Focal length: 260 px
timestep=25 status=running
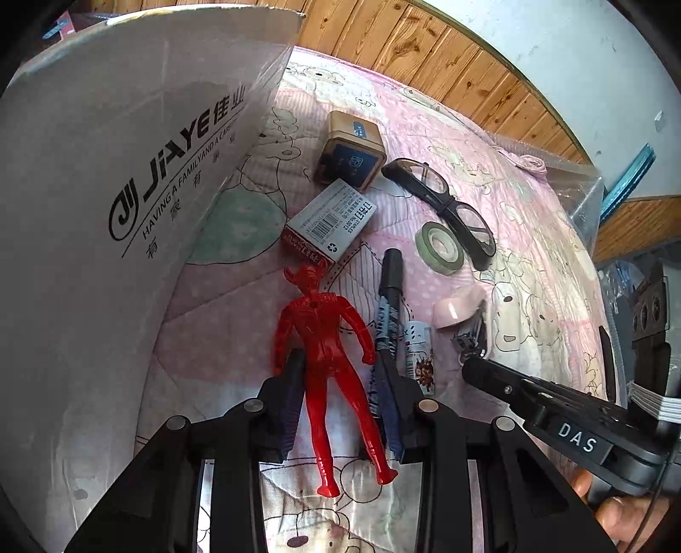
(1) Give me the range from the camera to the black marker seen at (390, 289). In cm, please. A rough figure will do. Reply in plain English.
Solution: The depth is 16 cm.
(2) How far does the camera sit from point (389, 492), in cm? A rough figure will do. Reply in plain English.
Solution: Roughly 11 cm from the viewpoint.
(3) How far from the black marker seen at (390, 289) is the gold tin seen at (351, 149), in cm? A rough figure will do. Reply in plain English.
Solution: Roughly 11 cm.
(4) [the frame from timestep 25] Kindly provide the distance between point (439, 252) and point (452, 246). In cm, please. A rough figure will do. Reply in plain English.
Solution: roughly 2 cm
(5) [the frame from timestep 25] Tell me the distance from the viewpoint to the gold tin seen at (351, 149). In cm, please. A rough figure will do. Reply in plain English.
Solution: Around 17 cm.
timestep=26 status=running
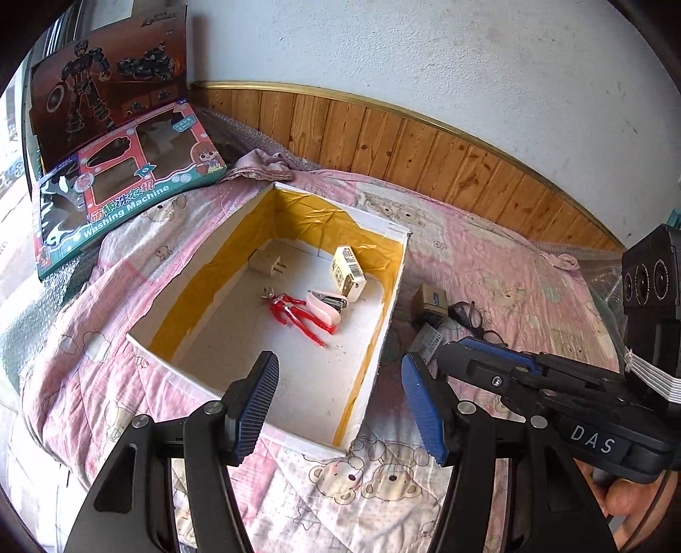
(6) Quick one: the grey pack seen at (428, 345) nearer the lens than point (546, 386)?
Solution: No.
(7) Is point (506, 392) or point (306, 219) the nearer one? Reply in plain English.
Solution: The nearer one is point (506, 392).
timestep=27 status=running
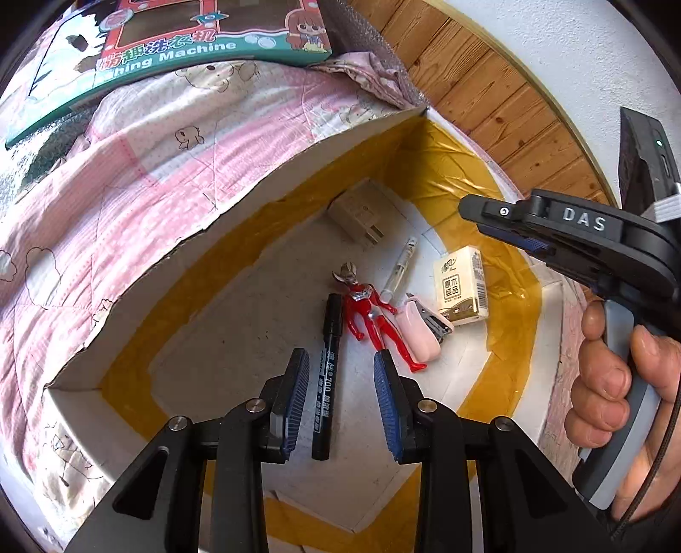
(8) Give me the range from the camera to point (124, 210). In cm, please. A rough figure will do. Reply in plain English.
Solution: It's about 17 cm away.
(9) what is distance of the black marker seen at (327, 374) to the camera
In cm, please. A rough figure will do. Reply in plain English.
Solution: Roughly 19 cm.
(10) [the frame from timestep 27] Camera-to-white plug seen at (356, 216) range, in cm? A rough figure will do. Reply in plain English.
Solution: The white plug seen at (356, 216) sits about 24 cm away.
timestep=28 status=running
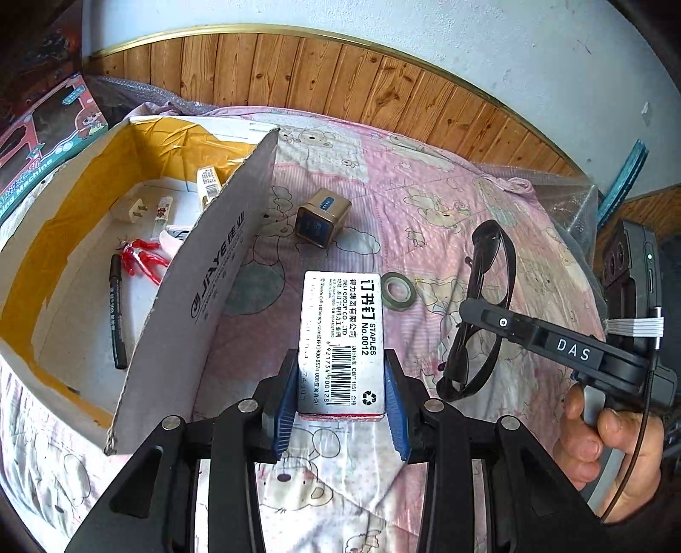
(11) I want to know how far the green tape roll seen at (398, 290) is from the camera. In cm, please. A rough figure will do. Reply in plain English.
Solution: The camera is 30 cm from the green tape roll seen at (398, 290).
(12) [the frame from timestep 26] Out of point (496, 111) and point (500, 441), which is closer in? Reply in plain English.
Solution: It looks like point (500, 441) is nearer.
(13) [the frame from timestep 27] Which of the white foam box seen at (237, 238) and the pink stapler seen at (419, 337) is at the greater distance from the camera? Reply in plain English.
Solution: The pink stapler, it's more distant.
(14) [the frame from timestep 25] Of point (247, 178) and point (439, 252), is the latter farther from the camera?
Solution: Yes.
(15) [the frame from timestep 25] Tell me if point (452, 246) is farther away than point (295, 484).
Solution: Yes.
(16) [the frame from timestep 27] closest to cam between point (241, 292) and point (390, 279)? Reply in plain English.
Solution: Going with point (241, 292).
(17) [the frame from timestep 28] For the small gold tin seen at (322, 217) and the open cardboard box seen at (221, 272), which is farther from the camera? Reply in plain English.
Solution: the small gold tin
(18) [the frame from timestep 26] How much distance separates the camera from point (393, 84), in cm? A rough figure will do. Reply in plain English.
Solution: About 47 cm.
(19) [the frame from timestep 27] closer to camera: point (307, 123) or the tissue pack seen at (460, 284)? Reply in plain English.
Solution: The tissue pack seen at (460, 284) is nearer.
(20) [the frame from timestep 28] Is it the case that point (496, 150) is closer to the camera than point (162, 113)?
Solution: No.
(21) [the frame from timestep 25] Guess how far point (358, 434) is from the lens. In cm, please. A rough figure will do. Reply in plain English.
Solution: Maybe 12 cm.
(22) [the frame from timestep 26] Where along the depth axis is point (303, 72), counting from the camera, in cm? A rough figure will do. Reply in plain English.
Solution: It's 47 cm away.
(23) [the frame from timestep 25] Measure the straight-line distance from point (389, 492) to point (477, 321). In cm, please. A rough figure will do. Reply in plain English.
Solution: Around 13 cm, point to point.
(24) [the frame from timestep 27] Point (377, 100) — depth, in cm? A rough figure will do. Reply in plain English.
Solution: Somewhere near 36 cm.
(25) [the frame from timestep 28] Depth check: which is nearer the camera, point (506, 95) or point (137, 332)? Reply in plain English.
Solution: Point (137, 332) is closer.
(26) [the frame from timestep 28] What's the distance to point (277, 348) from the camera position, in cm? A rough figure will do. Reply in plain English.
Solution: Around 24 cm.
